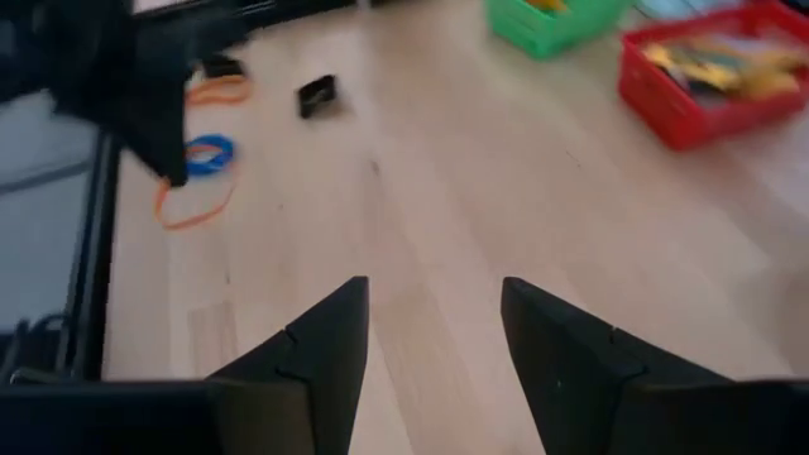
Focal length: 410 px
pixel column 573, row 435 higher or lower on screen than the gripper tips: lower
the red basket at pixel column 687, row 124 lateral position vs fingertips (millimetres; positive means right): +215
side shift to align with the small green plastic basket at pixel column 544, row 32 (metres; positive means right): +0.13
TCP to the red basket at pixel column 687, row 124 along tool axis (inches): 9
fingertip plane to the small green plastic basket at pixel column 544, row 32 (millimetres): 347
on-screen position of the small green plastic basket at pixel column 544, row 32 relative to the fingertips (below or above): above
